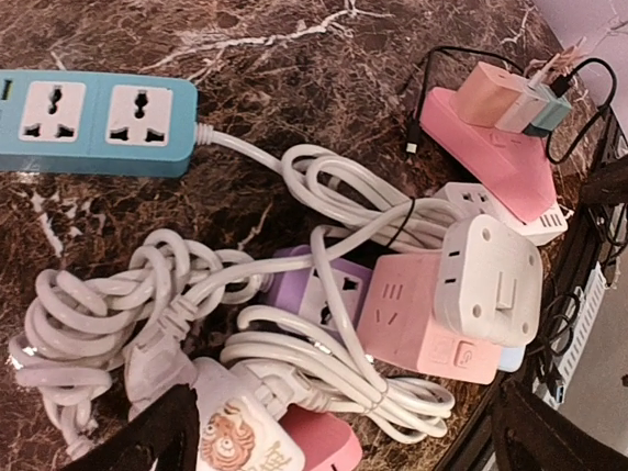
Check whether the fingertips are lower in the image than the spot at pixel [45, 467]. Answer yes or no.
No.
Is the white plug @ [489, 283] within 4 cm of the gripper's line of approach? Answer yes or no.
no
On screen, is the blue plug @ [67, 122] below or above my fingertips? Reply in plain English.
In the shot, the blue plug @ [67, 122] is above the fingertips.
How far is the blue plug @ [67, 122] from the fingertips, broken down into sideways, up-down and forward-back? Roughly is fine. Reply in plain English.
The displacement from the fingertips to the blue plug @ [67, 122] in the end-effector frame is 14 cm left, 6 cm up and 9 cm forward.
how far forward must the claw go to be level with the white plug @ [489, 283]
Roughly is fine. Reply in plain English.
The forward distance from the fingertips along the tool axis to the white plug @ [489, 283] is 7 cm.
